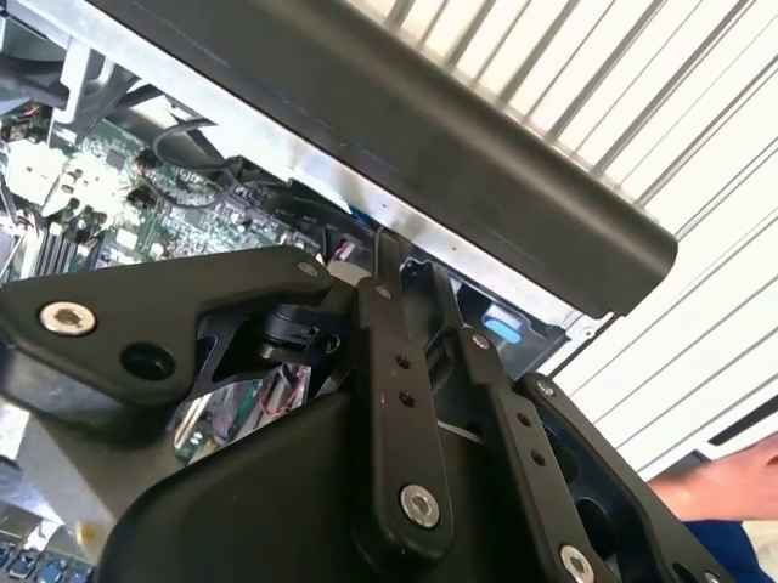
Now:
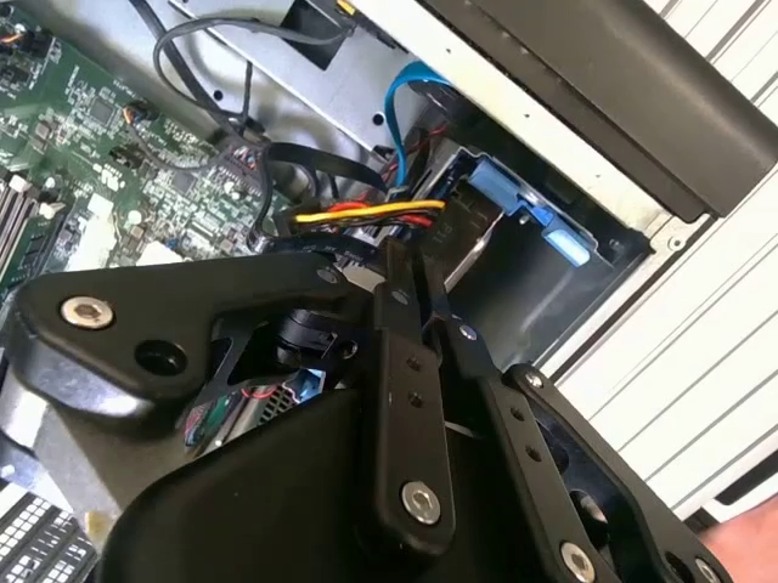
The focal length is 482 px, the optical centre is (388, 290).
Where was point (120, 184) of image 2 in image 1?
[141, 219]
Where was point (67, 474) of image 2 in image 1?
on the gripper
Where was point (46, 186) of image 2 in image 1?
[79, 227]
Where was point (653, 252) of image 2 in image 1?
[569, 339]
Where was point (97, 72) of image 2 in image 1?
[108, 128]
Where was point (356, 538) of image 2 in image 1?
on the gripper
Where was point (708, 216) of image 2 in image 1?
[612, 314]
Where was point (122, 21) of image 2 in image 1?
hidden
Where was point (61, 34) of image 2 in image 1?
hidden
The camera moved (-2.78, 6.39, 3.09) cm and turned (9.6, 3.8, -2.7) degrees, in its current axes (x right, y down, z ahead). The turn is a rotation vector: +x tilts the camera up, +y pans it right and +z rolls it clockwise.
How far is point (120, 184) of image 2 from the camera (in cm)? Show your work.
Same point in image 1: (141, 219)
Lens distortion: small
With the camera's turn undone = (141, 219) rotated by (-9.6, -3.8, 2.7) degrees = (104, 287)
Shift in y = 287 - 184 = 103 px
Pixels from centre = 287 - 290 = -3 px
Depth = (focal length × move down - pixels from centre × move ahead) / shift = (482 × 6.39 - (-3) × 3.09) / 103 = (3079.98 - (-9.27)) / 103 = 3089.25 / 103 = 30.0 cm
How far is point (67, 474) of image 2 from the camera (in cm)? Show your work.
Same point in image 1: it moves with the camera, so can't triangulate
Depth ≈ 6.7 cm
